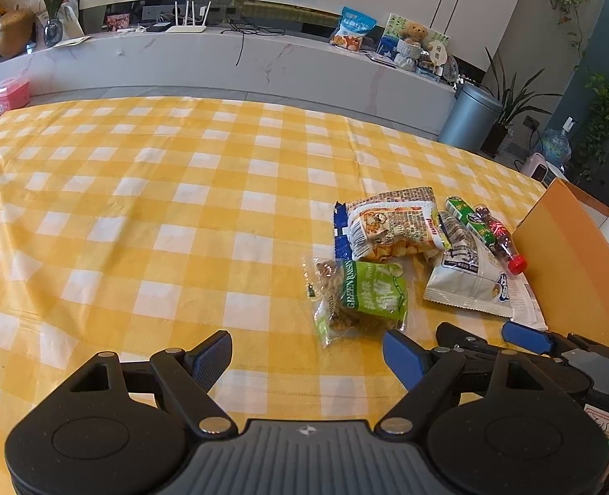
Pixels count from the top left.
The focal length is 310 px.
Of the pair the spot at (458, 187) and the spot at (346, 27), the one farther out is the spot at (346, 27).
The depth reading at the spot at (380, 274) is 197 millimetres.
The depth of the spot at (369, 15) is 1267 millimetres.
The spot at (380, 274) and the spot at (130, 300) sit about 165 millimetres from each other.
